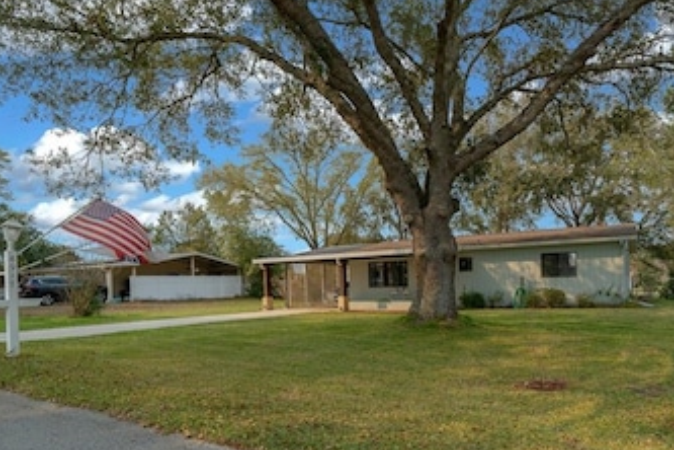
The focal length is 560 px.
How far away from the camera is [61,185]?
12612mm

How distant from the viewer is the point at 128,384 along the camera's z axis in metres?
7.03

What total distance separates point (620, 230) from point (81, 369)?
15.8 m

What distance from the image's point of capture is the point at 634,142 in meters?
26.2

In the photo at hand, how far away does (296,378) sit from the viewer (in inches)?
285

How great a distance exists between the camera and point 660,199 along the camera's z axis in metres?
27.3

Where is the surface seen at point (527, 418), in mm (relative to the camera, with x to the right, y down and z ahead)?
(1727, 1751, 4745)

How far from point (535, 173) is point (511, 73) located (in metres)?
18.2

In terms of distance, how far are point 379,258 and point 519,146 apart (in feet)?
38.7

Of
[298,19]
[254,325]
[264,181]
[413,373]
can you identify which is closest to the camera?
[413,373]

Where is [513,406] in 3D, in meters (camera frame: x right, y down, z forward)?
(1.77, 1.81, 5.27)

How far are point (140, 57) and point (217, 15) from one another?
177 centimetres

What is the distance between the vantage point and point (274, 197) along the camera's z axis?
130 ft

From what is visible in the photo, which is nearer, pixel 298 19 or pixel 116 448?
pixel 116 448

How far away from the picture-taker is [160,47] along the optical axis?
11.9m

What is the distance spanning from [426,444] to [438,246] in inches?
322

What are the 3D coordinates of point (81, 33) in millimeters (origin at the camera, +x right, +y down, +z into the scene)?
(-4164, -3128, 10672)

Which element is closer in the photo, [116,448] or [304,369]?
[116,448]

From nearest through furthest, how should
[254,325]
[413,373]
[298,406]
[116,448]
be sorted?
1. [116,448]
2. [298,406]
3. [413,373]
4. [254,325]

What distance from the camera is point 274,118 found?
46.6 ft

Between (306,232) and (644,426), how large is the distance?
117ft

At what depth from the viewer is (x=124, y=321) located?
1871 cm

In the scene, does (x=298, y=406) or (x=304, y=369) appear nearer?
(x=298, y=406)
